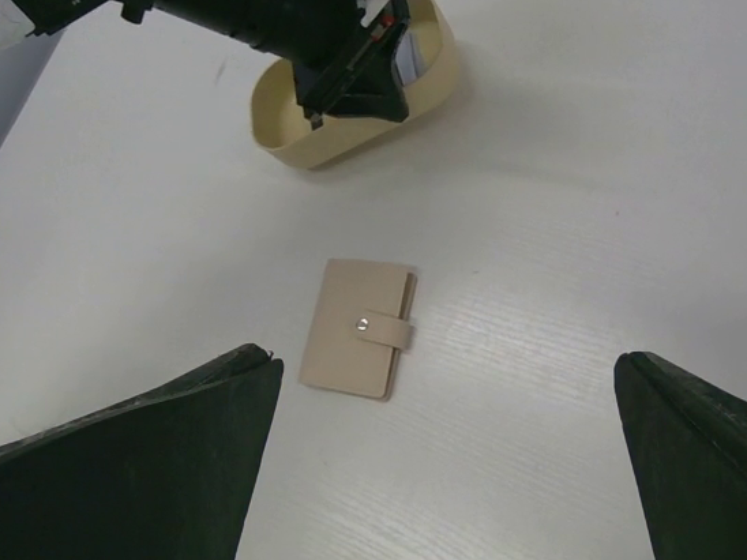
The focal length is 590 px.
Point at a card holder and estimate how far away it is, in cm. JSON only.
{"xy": [360, 327], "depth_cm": 46.6}
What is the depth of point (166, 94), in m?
0.623
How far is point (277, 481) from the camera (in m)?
0.463
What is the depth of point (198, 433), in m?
0.101
